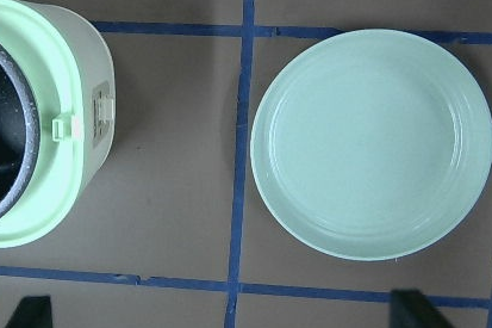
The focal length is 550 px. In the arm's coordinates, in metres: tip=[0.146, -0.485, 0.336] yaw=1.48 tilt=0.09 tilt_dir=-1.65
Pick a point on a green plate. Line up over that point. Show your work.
Green plate: at (373, 134)
Where the gripper would land: (226, 132)
Gap right in the image ≈ 0.128 m
Gap up in the image ≈ 0.000 m
Image right, in the arm's axes = (cos(yaw), sin(yaw)) = (cos(1.48), sin(1.48)) = (0.091, 0.996)
Image up, in the arm's axes = (-sin(yaw), cos(yaw)) = (-0.996, 0.091)
Move = gap right × image right + gap up × image up = 0.128 × (0.091, 0.996) + 0.000 × (-0.996, 0.091) = (0.012, 0.127) m
Target = tip + move = (0.146, -0.485) + (0.012, 0.127) = (0.158, -0.358) m
Length of the move = √(0.012² + 0.127²) = 0.128 m
Lined up before the move (within 0.02 m)? 0.128 ≥ 0.02, so no
